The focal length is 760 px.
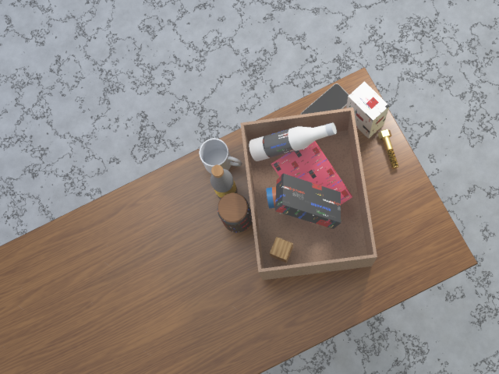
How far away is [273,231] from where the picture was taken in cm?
209.6

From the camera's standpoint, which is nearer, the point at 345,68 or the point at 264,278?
the point at 264,278

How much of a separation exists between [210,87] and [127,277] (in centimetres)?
106.6

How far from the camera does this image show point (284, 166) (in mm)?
2018

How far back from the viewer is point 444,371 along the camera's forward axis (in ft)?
8.582

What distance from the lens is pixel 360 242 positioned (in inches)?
81.48

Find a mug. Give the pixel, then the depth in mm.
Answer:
[217,155], 2160 mm

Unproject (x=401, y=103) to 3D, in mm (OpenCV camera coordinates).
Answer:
(574, -317, 2858)

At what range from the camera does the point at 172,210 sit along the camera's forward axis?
2.136 meters

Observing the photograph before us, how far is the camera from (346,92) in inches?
85.48

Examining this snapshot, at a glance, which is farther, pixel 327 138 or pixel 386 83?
pixel 386 83

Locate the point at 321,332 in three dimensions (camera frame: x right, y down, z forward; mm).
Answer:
(193, 389, 2024)

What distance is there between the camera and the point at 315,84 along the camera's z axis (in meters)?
2.902

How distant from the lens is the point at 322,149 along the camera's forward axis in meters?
2.141

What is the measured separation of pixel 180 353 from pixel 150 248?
0.302 m

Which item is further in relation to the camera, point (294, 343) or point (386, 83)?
point (386, 83)

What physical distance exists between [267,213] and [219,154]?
21.9cm

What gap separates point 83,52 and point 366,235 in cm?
153.8
